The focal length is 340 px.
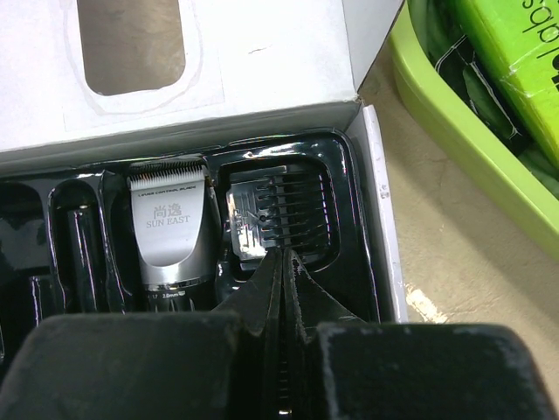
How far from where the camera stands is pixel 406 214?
20.3 cm

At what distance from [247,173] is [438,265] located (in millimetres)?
125

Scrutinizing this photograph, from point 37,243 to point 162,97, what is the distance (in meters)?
0.13

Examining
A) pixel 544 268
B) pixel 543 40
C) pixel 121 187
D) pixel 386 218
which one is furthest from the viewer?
pixel 544 268

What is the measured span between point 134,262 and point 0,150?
0.08m

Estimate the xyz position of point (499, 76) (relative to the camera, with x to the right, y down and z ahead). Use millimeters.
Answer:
(74, -48, 118)

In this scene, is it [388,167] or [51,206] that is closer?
[51,206]

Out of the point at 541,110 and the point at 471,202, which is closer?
the point at 541,110

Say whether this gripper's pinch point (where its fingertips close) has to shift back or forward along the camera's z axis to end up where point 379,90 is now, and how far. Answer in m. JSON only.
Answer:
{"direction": "forward", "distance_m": 0.053}

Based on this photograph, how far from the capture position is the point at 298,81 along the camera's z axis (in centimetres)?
14.4

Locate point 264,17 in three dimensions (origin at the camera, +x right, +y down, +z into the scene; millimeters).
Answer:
(-9, -84, 145)

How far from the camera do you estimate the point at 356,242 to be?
14.9cm

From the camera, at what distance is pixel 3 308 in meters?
0.18

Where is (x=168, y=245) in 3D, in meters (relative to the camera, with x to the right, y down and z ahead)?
(-0.056, 0.014, 0.162)

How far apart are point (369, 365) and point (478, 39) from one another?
128mm

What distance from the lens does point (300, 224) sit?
6.20 inches

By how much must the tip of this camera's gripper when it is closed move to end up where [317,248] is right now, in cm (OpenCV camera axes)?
(1.5, -0.3, 0.7)

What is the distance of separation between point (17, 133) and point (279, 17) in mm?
126

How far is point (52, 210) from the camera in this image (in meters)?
0.16

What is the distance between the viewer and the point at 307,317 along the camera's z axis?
0.250ft

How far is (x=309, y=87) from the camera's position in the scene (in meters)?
0.14

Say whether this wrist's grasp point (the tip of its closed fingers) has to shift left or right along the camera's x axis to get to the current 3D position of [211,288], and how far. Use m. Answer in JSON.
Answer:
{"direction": "left", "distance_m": 0.033}

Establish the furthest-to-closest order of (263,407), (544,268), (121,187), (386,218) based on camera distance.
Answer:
(544,268) → (121,187) → (386,218) → (263,407)

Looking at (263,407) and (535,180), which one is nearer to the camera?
(263,407)

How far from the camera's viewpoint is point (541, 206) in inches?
4.76

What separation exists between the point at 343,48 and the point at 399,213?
3.97 inches

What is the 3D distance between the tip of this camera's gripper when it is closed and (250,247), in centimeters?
1.8
